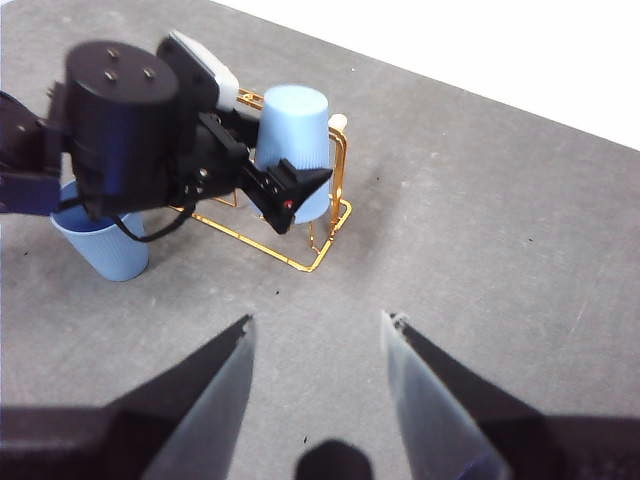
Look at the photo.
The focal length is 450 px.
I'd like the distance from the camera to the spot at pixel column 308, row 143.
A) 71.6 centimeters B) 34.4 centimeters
B
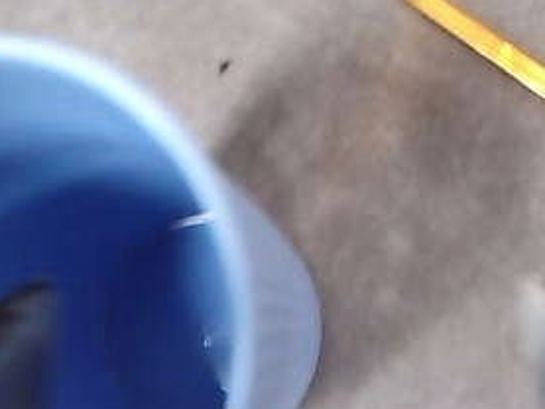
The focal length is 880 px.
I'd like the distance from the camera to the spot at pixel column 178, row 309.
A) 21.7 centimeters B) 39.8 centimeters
A
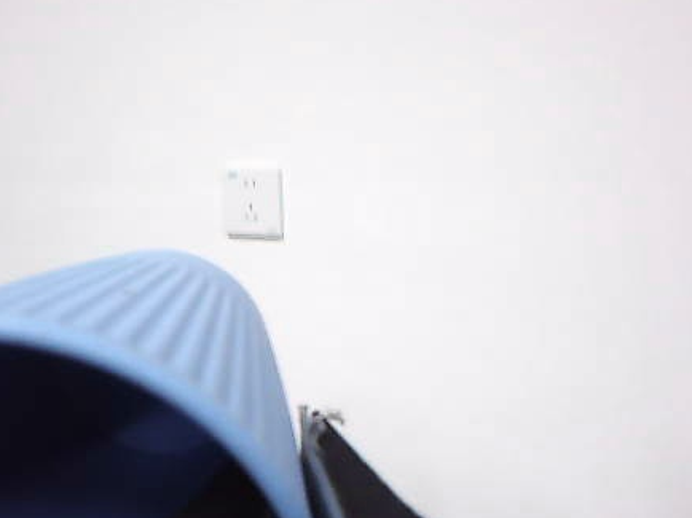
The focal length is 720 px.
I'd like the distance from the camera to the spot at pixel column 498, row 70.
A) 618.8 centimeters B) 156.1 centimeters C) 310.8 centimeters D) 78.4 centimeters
D
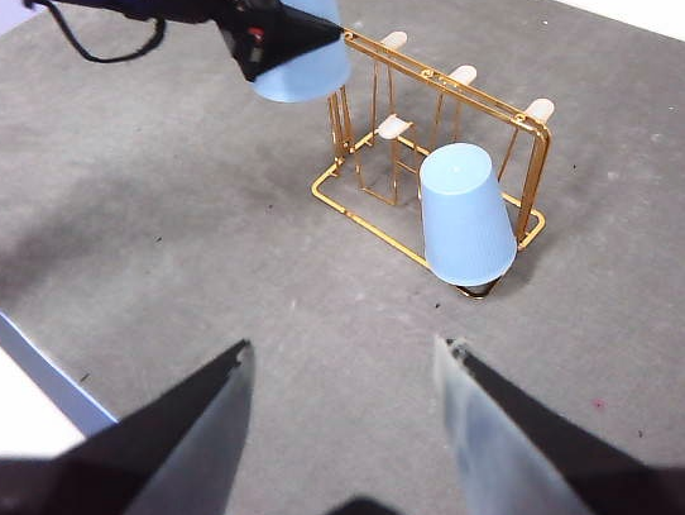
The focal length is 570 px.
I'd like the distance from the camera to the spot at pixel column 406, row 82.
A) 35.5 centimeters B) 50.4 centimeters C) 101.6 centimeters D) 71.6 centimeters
D
